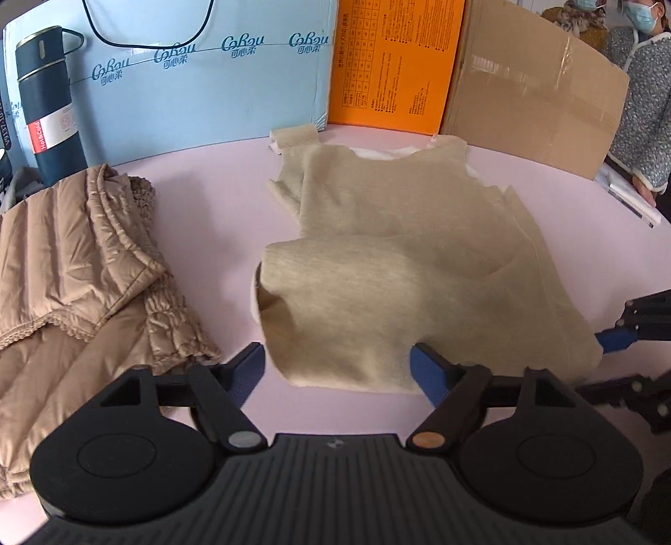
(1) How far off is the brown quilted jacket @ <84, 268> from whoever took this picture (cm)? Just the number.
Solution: 15.6
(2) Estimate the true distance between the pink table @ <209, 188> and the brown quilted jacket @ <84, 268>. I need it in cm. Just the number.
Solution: 17.6
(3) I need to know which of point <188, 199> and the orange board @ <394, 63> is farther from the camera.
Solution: orange board @ <394, 63>
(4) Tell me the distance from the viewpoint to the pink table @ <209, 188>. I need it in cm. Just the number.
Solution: 30.6
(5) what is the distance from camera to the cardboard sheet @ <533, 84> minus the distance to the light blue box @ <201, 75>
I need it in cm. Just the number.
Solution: 7.8
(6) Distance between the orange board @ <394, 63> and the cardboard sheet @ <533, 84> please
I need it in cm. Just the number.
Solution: 25.3
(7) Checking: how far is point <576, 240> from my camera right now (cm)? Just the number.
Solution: 31.9
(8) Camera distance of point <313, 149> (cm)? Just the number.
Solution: 35.4
